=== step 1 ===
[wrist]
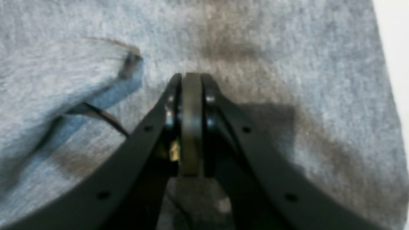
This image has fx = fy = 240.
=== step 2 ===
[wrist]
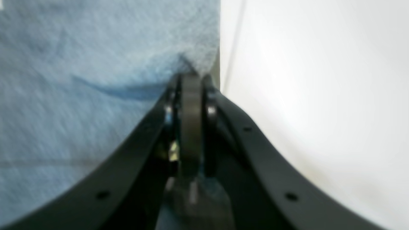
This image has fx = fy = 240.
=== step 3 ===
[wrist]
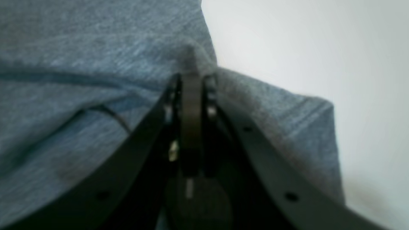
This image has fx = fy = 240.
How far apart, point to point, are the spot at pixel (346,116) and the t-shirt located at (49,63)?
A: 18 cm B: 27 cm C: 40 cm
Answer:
A: 18 cm
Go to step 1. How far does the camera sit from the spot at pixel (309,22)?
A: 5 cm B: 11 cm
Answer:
B: 11 cm
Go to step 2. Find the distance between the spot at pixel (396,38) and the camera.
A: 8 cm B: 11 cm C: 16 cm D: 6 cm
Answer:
C: 16 cm
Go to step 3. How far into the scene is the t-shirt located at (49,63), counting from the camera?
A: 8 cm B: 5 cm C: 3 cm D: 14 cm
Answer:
D: 14 cm
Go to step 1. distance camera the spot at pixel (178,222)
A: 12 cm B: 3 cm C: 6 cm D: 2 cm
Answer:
A: 12 cm
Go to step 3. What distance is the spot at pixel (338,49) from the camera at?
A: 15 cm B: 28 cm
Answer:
A: 15 cm
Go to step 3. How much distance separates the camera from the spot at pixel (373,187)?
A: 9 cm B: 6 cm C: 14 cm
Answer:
C: 14 cm
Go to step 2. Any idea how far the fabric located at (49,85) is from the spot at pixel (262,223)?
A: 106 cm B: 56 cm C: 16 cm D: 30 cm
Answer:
C: 16 cm
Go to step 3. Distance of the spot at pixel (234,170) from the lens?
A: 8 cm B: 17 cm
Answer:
A: 8 cm
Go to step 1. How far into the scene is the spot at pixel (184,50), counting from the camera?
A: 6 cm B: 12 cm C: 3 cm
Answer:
B: 12 cm
